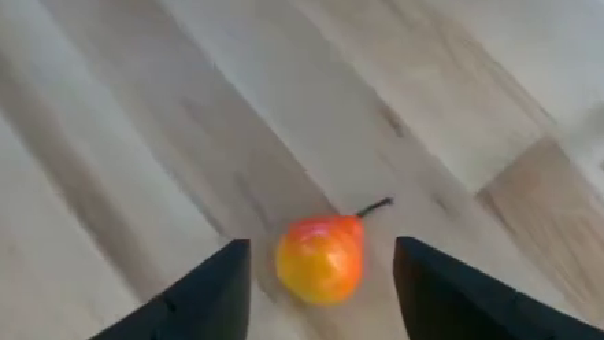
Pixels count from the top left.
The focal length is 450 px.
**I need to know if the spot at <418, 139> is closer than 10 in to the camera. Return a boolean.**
true

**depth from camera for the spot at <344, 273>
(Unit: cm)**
about 15.4 cm

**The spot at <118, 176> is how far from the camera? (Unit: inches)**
about 7.4 in

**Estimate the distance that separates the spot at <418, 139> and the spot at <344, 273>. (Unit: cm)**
about 6.3 cm

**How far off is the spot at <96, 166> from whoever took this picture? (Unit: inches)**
about 7.5 in

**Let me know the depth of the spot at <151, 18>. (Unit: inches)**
about 7.8 in

